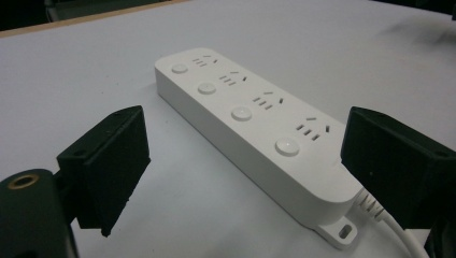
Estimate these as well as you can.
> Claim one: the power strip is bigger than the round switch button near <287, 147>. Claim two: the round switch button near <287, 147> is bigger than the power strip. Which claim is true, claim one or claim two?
claim one
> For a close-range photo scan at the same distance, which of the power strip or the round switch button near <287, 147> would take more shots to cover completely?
the power strip
